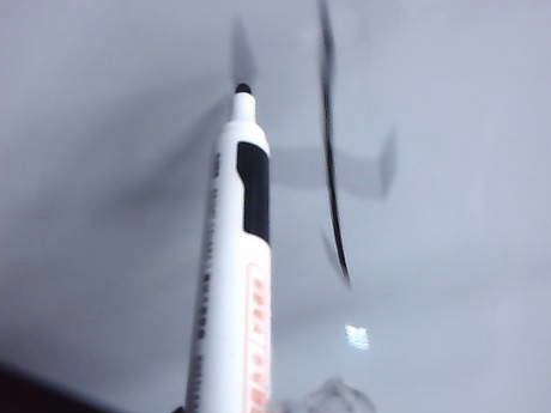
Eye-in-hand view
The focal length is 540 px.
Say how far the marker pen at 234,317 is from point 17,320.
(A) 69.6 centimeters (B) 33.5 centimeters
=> B
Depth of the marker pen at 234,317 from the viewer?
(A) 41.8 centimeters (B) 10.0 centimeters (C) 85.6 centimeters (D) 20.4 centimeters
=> B
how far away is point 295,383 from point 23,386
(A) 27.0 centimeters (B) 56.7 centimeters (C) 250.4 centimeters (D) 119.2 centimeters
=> A
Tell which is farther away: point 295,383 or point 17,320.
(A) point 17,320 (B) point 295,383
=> A
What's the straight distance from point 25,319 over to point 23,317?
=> 0.2 centimeters
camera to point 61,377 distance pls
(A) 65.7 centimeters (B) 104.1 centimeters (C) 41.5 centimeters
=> C
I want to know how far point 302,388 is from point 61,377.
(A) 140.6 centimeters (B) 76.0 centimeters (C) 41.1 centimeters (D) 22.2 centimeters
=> D
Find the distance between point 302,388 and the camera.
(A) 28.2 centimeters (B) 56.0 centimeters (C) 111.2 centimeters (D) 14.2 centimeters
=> A
